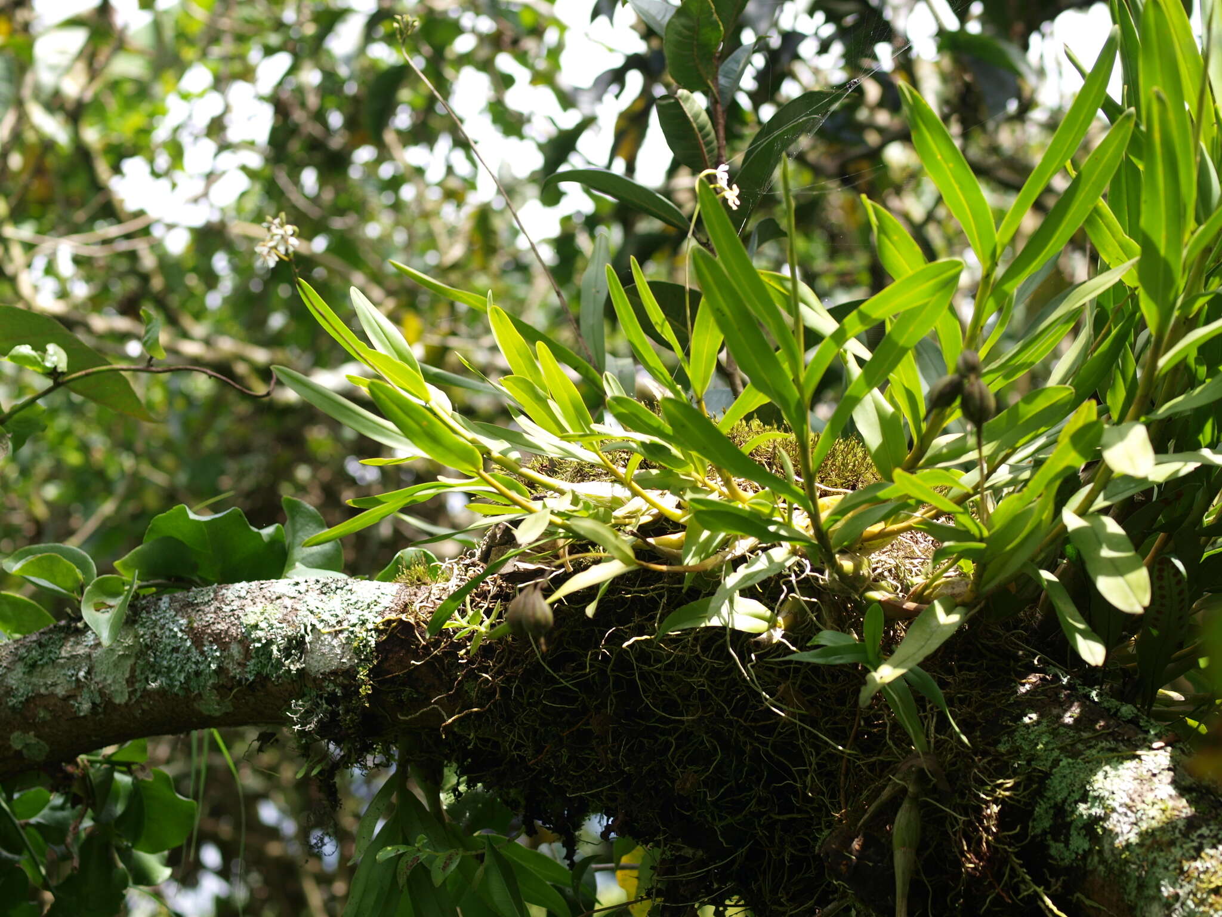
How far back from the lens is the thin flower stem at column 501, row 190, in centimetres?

I'd estimate 64.8 cm.

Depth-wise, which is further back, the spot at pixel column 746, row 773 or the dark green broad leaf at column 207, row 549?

The dark green broad leaf at column 207, row 549 is deeper.

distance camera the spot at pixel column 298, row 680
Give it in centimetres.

The camera is 56.8 cm from the spot at pixel column 298, row 680.

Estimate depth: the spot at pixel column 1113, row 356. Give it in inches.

About 19.1 in from the camera.

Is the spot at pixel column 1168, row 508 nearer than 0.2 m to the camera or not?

no

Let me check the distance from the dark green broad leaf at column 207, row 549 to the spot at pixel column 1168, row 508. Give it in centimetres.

Approximately 43.0 cm.

